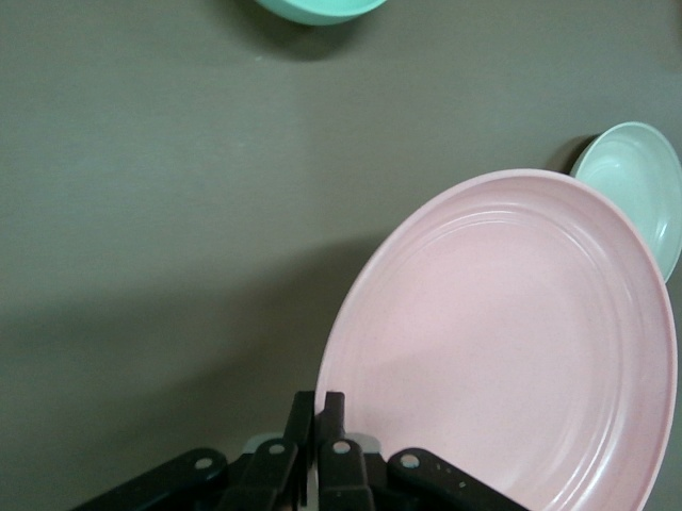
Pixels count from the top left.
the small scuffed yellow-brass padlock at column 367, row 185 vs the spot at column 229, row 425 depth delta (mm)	No small scuffed yellow-brass padlock visible.
the beige plate at column 639, row 182 / the spot at column 367, row 234 distance (mm)	342
more remote of the spot at column 148, row 108 and the spot at column 609, row 21	spot at column 609, row 21
Euclidean the spot at column 319, row 103–the spot at column 131, row 238 (mm)	162
